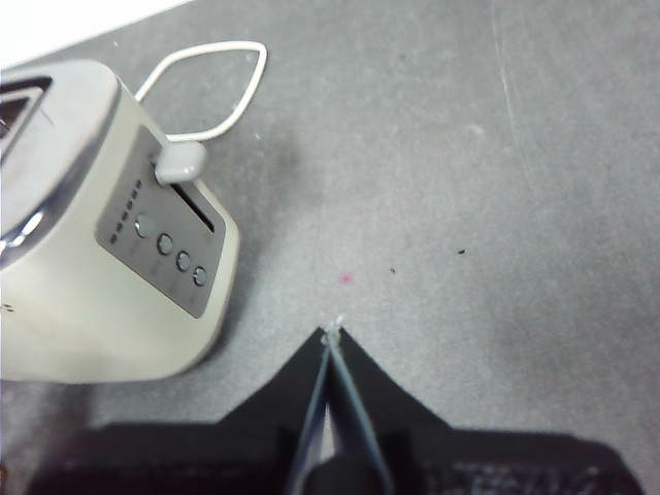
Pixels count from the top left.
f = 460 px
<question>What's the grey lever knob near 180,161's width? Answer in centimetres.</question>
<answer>3.1 cm.</answer>
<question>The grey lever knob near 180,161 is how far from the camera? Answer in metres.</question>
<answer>0.280 m.</answer>
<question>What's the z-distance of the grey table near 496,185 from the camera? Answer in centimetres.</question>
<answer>36.4 cm.</answer>
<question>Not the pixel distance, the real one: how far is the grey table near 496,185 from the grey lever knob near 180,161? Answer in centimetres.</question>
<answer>23.4 cm.</answer>
